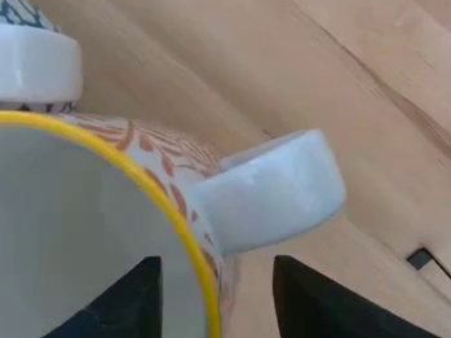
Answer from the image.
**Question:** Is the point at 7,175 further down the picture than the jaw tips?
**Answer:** No.

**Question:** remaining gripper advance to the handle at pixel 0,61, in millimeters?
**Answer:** The approach depth from the fingertips to the handle at pixel 0,61 is about 6mm.

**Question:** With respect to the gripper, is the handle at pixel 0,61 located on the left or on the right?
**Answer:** With respect to the fingers, the handle at pixel 0,61 is located on the left.

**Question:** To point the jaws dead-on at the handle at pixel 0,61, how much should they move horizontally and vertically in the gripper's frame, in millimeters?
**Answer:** The sideways and vertical offset from the gripper's axis to the handle at pixel 0,61 is 53mm to the left and 52mm up.

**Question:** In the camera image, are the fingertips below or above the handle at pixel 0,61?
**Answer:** The fingertips appear below the handle at pixel 0,61 in the camera image.

